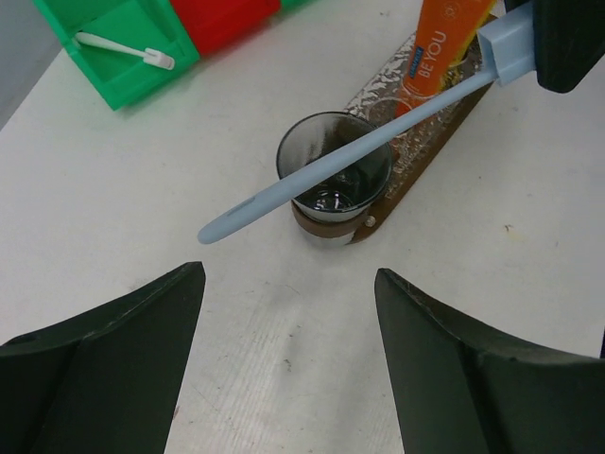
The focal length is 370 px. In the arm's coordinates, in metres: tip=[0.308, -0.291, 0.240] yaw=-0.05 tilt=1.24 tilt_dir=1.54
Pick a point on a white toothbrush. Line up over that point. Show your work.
White toothbrush: at (152, 57)
Going straight down, the gripper lands at: (309, 329)
Gap right in the picture ~ -0.170 m
Gap up in the picture ~ 0.280 m
Picture right, in the arm's axes = (cos(yaw), sin(yaw)) = (cos(-0.05), sin(-0.05)) = (0.999, -0.050)
Picture up, in the arm's axes = (-sin(yaw), cos(yaw)) = (0.050, 0.999)
Move = gap right * picture right + gap up * picture up = -0.170 * (0.999, -0.050) + 0.280 * (0.050, 0.999) = (-0.156, 0.288) m
Target = tip + move = (0.308, -0.291) + (-0.156, 0.288) = (0.152, -0.003) m
Length of the move = sqrt((-0.156)**2 + 0.288**2) = 0.328 m
Lined up to begin with (within 0.02 m)? 0.328 >= 0.02, so no
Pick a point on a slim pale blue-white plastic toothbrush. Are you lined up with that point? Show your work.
Slim pale blue-white plastic toothbrush: at (507, 38)
Going straight down, the gripper lands at: (309, 329)
Gap right in the picture ~ 0.084 m
Gap up in the picture ~ 0.081 m
Picture right, in the arm's axes = (cos(yaw), sin(yaw)) = (cos(-0.05), sin(-0.05)) = (0.999, -0.050)
Picture up, in the arm's axes = (-sin(yaw), cos(yaw)) = (0.050, 0.999)
Move = gap right * picture right + gap up * picture up = 0.084 * (0.999, -0.050) + 0.081 * (0.050, 0.999) = (0.088, 0.077) m
Target = tip + move = (0.308, -0.291) + (0.088, 0.077) = (0.396, -0.214) m
Length of the move = sqrt(0.088**2 + 0.077**2) = 0.117 m
Lined up (within 0.02 m)? 0.117 >= 0.02, so no
